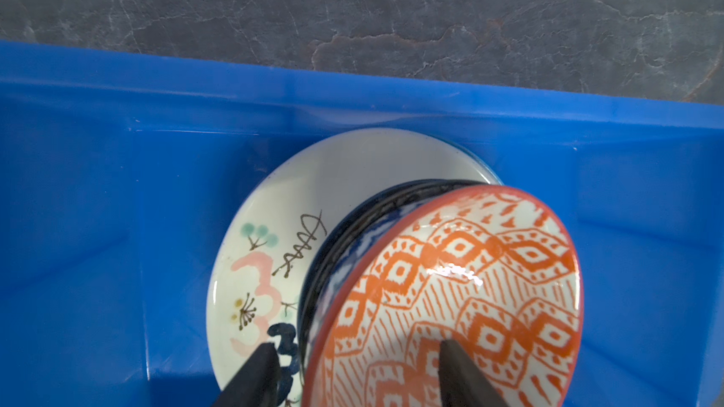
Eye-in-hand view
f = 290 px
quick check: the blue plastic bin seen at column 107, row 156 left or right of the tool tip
Left, as far as I can tell.
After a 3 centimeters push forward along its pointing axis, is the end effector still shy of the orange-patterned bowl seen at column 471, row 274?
Yep
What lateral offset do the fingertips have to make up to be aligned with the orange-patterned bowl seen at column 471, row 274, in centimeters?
About 5.8 centimeters to the right, I think.
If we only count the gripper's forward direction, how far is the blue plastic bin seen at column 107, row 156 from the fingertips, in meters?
0.082 meters.
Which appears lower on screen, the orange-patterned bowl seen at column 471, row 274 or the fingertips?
The fingertips are lower in the image.
